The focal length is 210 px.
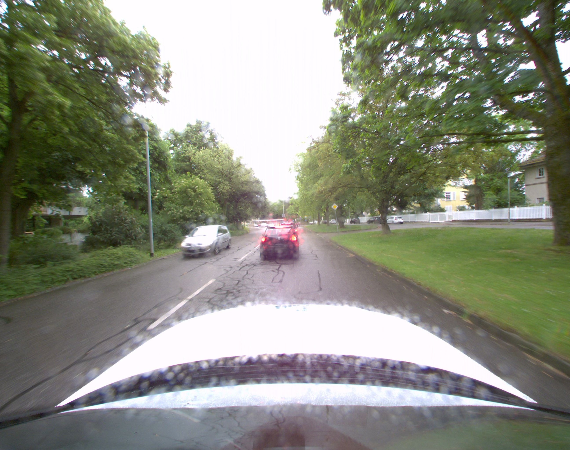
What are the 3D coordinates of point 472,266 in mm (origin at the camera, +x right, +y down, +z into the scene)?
(5017, 1155, 5837)

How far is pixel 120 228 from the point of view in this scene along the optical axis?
1095 cm

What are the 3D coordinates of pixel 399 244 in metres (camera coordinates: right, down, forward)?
(6.27, 1.14, 12.04)

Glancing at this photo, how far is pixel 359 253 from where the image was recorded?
9.89 m

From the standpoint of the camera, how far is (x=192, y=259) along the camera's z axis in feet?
34.5

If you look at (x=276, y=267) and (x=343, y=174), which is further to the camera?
(x=343, y=174)

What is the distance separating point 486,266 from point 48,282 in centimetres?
1223

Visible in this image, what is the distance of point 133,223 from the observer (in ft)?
36.6

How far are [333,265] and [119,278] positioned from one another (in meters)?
7.17

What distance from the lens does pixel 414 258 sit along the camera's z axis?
303 inches

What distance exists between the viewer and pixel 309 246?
46.4 feet

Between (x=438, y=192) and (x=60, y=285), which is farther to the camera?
(x=438, y=192)

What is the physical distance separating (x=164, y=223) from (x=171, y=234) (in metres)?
0.92

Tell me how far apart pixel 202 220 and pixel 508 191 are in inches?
1330

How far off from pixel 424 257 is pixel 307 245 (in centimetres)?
776

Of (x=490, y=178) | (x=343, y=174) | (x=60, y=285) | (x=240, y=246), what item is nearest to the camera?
(x=60, y=285)

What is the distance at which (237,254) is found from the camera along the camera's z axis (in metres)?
11.1

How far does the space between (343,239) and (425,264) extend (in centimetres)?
1079

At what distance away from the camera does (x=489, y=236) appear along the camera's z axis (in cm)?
1110

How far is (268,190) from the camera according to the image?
40553mm

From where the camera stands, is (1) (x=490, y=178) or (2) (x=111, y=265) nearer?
(2) (x=111, y=265)

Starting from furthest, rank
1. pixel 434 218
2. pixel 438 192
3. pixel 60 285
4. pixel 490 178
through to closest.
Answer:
pixel 438 192
pixel 434 218
pixel 490 178
pixel 60 285

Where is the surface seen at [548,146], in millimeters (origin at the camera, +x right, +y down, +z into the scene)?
(8107, -2374, 6659)
